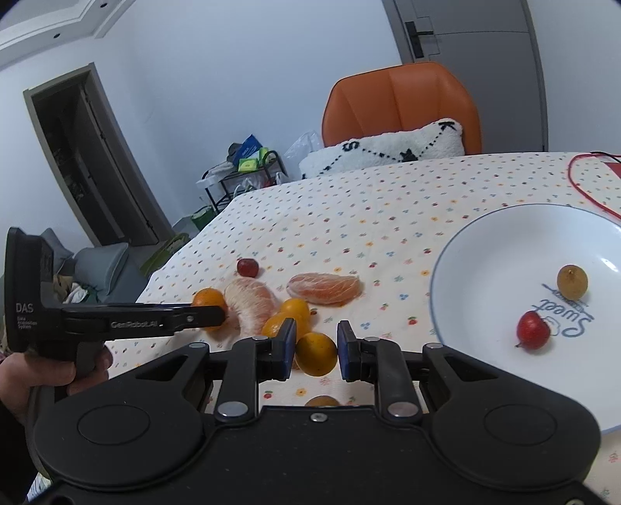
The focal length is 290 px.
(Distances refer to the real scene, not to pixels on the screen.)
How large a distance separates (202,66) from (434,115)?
1.853 m

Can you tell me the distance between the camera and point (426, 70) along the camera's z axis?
72.1 centimetres

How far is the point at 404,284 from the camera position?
25.1 centimetres

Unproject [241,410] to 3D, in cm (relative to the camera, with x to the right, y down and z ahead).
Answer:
(-1.7, 3.4, 5.5)

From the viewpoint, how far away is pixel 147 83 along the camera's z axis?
6.148ft

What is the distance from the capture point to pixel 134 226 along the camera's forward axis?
278.7cm

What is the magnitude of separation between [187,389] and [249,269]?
27.0cm

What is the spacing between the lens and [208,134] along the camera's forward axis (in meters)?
2.096

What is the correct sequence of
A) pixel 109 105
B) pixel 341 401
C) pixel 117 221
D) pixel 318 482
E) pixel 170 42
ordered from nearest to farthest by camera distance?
pixel 318 482, pixel 341 401, pixel 170 42, pixel 109 105, pixel 117 221

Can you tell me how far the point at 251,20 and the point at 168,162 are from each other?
1.530 meters

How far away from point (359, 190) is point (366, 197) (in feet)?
0.092

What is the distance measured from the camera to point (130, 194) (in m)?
2.502

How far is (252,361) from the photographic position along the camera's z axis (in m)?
0.079

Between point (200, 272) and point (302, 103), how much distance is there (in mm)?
1731

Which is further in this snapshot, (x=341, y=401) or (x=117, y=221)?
(x=117, y=221)

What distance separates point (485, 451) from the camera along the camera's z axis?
3.8 cm

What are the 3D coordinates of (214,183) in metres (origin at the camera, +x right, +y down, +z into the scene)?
(-0.812, -0.572, 2.118)

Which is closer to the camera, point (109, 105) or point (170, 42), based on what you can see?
point (170, 42)

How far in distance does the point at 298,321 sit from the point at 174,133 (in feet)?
8.417

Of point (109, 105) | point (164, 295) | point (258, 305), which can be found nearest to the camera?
point (258, 305)

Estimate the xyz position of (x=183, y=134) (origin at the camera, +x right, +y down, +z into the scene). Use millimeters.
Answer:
(-1163, -1052, 2147)

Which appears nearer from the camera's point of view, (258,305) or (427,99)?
(258,305)

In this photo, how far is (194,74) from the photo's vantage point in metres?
1.768
